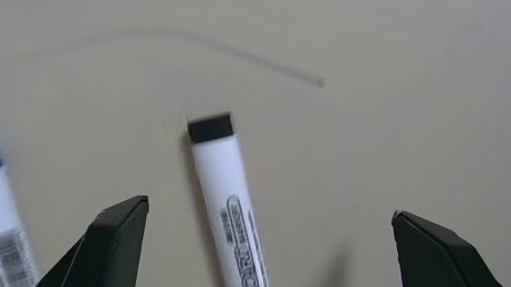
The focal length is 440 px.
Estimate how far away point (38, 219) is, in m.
0.15
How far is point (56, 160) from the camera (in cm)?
14.8
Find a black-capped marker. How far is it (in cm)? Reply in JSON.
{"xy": [243, 262], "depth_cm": 15.0}
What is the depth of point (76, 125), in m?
0.15
